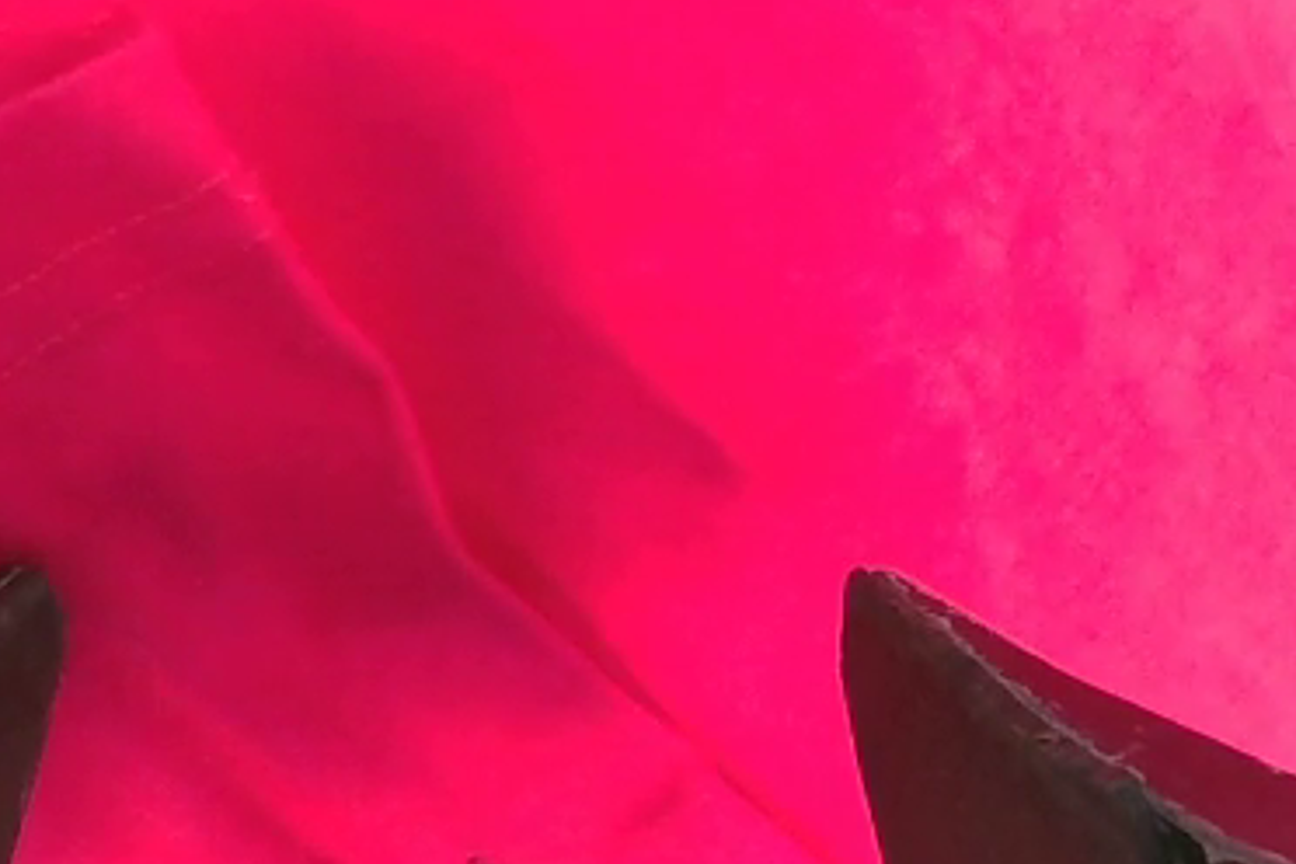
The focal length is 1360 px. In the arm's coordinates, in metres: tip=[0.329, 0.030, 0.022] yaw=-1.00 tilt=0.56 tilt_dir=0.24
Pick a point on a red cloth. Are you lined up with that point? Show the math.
Red cloth: at (600, 85)
Going straight down, the gripper lands at: (434, 574)
Error right in the image ≈ 0.019 m
Error up in the image ≈ 0.054 m
Image right, in the arm's axes = (cos(yaw), sin(yaw)) = (cos(-1.00), sin(-1.00)) = (0.540, -0.841)
Image up, in the arm's axes = (-sin(yaw), cos(yaw)) = (0.841, 0.540)
Move = error right * image right + error up * image up = 0.019 * (0.540, -0.841) + 0.054 * (0.841, 0.540) = (0.056, 0.013) m
Target = tip + move = (0.329, 0.030) + (0.056, 0.013) = (0.385, 0.043) m
Distance to move = sqrt(0.056^2 + 0.013^2) = 0.057 m
Lined up (within 0.02 m)? 0.057 >= 0.02, so no
